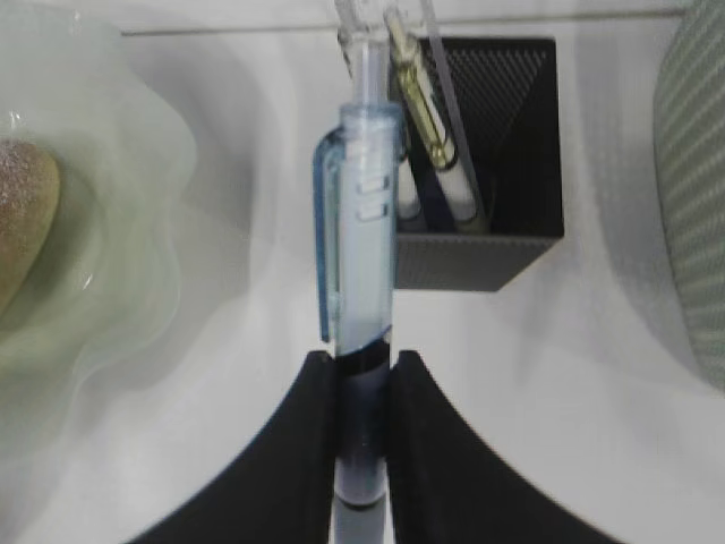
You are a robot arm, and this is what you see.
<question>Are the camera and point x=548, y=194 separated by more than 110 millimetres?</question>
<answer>yes</answer>
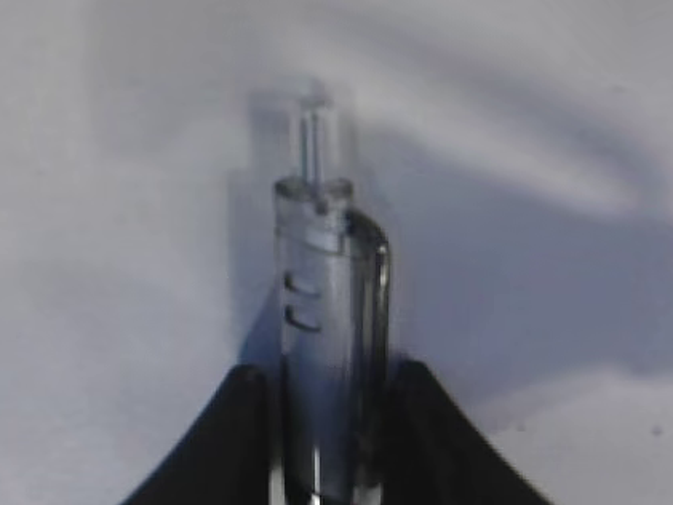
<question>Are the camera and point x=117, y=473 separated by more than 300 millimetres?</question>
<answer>no</answer>
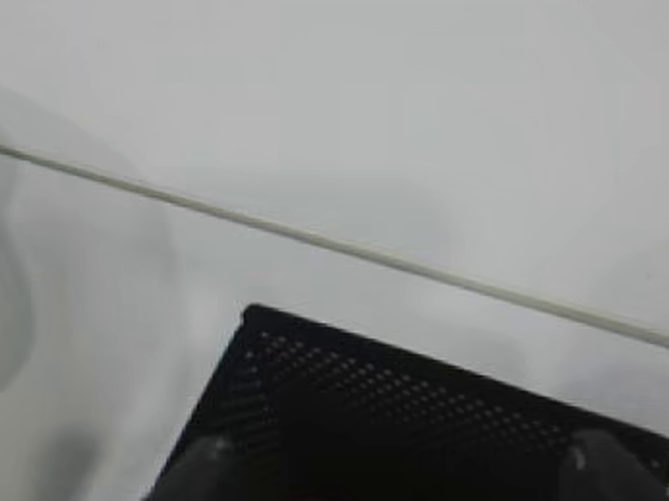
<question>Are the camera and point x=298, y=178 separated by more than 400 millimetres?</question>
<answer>no</answer>
